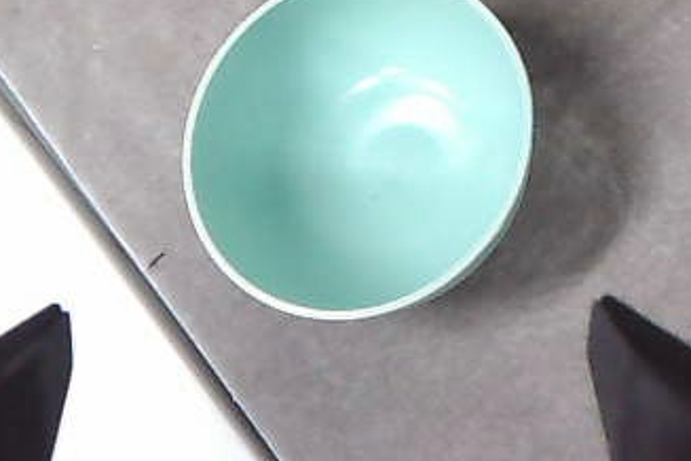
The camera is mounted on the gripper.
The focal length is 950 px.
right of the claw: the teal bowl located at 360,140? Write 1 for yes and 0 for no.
1
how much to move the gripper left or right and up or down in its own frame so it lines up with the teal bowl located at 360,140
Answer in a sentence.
The gripper should go 11 mm to the right and 72 mm down.
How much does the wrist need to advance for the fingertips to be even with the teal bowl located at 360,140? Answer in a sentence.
The along-axis distance from the fingertips to the teal bowl located at 360,140 works out to 228 mm.
